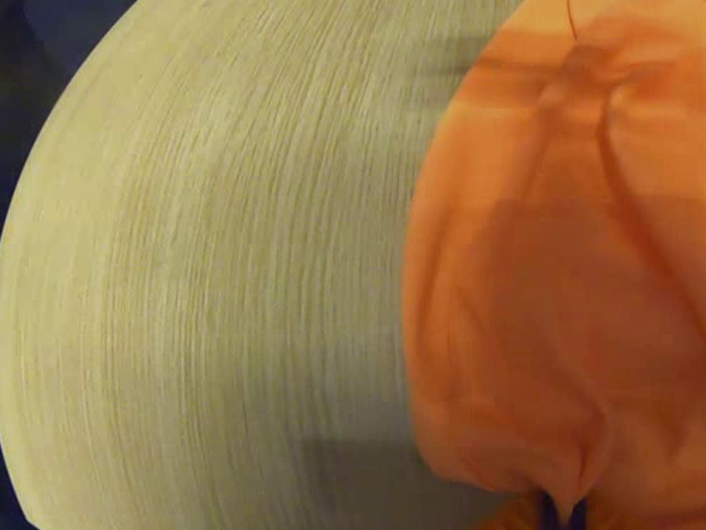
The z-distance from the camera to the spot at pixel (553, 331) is 12.3cm.
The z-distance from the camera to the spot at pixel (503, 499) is 12.3cm.
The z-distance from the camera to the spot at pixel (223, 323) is 18.2cm.
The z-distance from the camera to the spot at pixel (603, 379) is 11.3cm.
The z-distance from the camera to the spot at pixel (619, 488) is 10.0cm.
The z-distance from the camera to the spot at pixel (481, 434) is 12.1cm.
